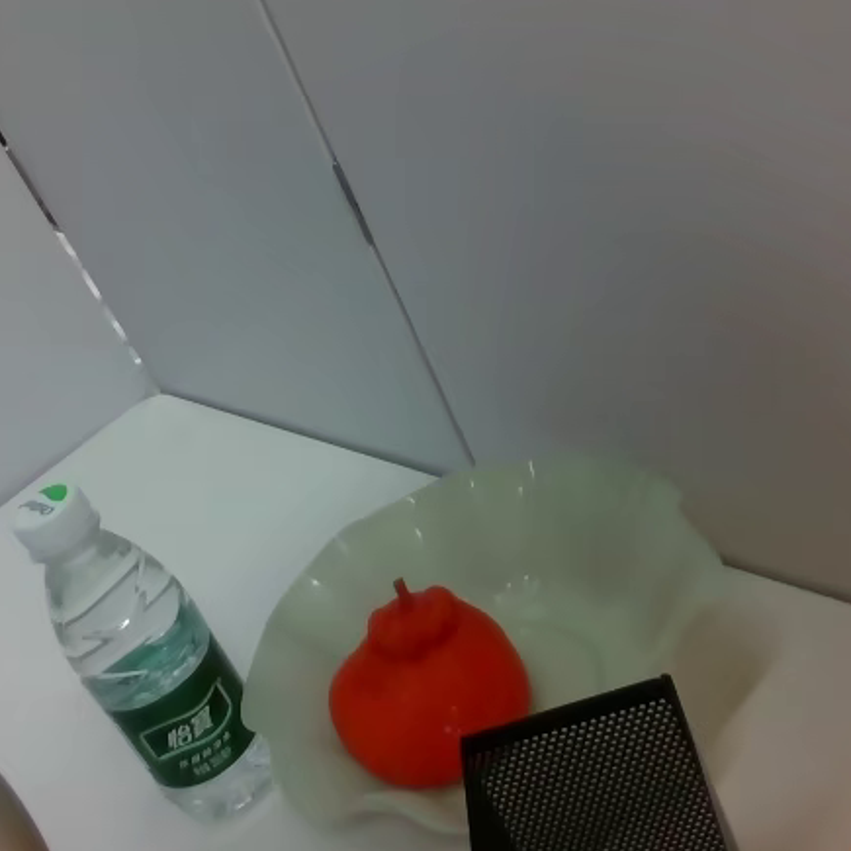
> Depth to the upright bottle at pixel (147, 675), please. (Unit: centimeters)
Approximately 51.3cm.
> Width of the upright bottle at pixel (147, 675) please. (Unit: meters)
My estimate is 0.058m.
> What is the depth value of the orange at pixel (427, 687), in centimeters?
49.8cm from the camera.
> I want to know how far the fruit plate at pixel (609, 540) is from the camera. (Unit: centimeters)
The fruit plate at pixel (609, 540) sits about 55.4cm away.
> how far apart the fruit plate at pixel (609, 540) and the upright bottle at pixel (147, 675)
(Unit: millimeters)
Estimated: 220mm.
